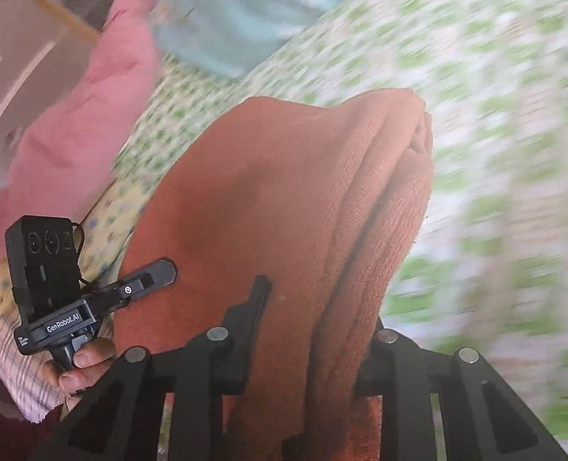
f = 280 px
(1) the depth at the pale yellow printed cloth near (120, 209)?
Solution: 640 mm
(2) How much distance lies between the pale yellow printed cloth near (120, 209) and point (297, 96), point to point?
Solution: 553 mm
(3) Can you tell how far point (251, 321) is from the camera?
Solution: 87 mm
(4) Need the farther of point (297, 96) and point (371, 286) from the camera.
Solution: point (297, 96)
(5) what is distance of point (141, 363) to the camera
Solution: 65 mm
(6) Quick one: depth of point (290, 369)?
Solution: 74 mm
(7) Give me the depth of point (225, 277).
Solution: 142 mm
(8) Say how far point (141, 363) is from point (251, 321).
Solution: 39 mm
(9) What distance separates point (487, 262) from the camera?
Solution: 128 mm
